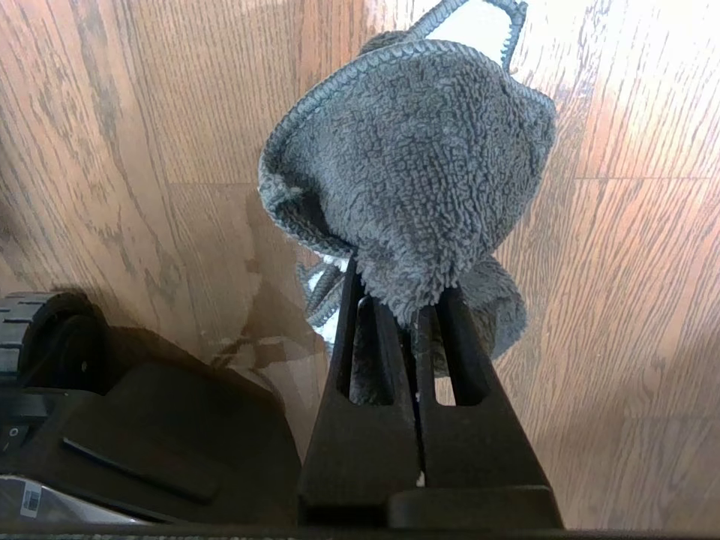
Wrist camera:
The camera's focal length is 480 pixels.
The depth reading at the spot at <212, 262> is 494 mm.
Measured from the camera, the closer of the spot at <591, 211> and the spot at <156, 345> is the spot at <591, 211>.
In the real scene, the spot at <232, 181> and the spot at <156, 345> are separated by 223 mm, point to point.
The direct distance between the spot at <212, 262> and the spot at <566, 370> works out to 417 mm.
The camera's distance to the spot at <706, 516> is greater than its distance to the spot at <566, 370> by 120 mm.
